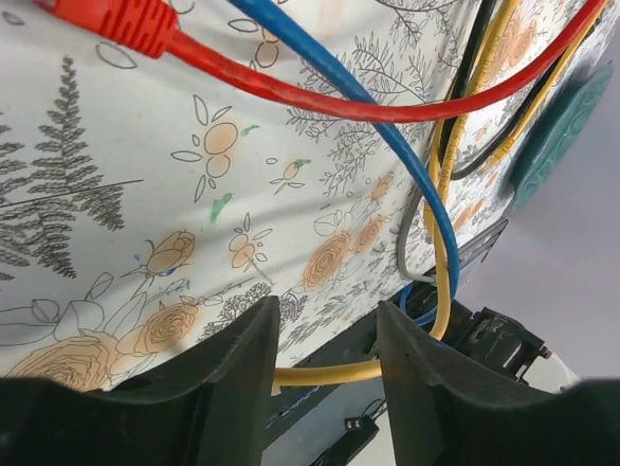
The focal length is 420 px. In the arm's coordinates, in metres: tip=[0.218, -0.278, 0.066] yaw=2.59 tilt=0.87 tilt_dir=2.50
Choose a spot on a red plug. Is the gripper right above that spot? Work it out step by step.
Red plug: pixel (142, 25)
Spot straight below the gripper: (235, 239)
Gap right in the picture ≈ -0.017 m
Gap up in the picture ≈ 0.094 m
Picture right, in the arm's axes = (cos(yaw), sin(yaw)) = (cos(2.59), sin(2.59)) = (-0.852, 0.524)
Picture up, in the arm's axes = (-sin(yaw), cos(yaw)) = (-0.524, -0.852)
Move = gap right × picture right + gap up × picture up = -0.017 × (-0.852, 0.524) + 0.094 × (-0.524, -0.852) = (-0.035, -0.089) m
Goal = tip + move = (0.218, -0.278) + (-0.035, -0.089) = (0.183, -0.367) m
Length of the move = √((-0.035)² + (-0.089)²) = 0.096 m
Lined up (within 0.02 m)? 0.096 ≥ 0.02, so no
